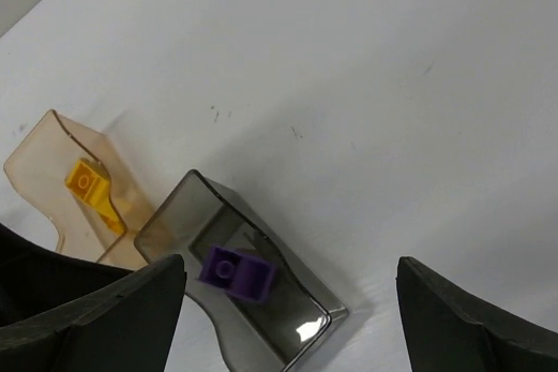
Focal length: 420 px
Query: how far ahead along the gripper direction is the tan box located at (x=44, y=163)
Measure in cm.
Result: 23.1
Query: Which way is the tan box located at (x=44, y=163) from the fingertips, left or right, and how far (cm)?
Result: left by 26.4
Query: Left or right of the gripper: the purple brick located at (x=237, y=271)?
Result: left
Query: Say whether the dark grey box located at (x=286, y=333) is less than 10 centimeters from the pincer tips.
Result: No.
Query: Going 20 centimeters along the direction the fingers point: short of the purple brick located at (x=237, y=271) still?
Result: No.
